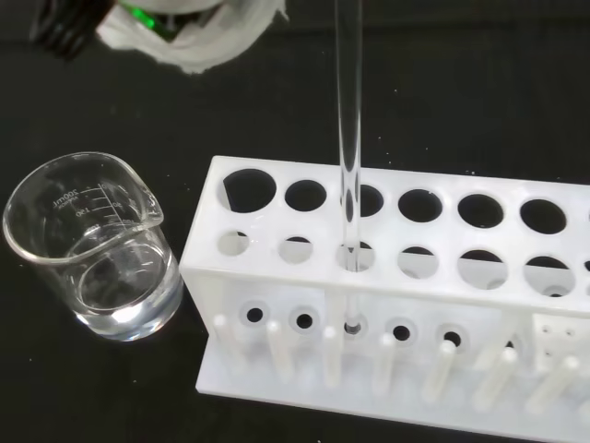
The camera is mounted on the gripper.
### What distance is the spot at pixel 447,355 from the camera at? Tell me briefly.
25.5 centimetres or so.

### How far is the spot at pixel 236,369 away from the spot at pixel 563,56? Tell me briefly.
Somewhere around 35.5 centimetres.

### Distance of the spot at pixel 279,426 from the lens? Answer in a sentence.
I'd say 30.6 centimetres.

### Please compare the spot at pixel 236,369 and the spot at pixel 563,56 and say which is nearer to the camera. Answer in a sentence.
The spot at pixel 236,369 is closer to the camera.

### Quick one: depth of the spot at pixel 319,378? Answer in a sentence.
The depth is 31.4 centimetres.

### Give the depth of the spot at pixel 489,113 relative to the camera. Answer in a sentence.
I'd estimate 42.3 centimetres.

